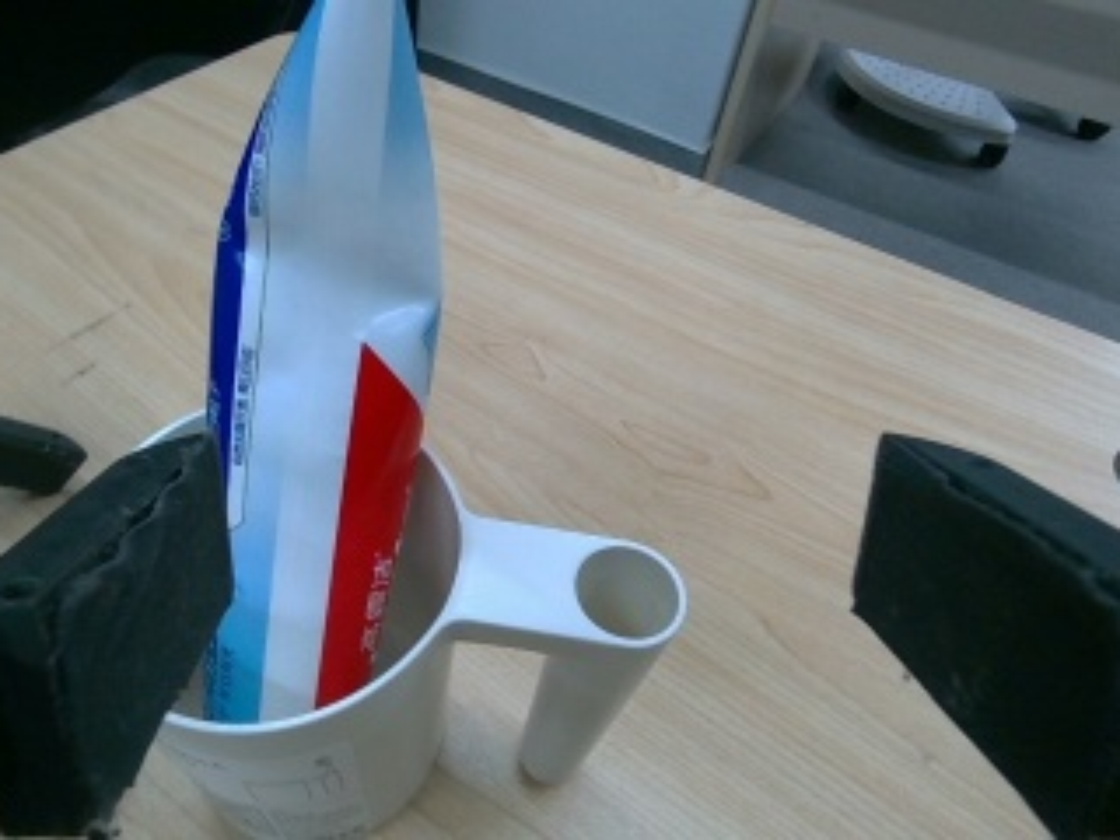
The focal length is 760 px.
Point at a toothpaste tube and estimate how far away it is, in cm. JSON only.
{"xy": [327, 288], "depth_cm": 13.7}
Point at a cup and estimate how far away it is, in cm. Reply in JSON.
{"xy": [558, 593], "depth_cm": 14.1}
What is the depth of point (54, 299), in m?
0.34
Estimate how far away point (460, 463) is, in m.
0.29
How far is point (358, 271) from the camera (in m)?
0.14
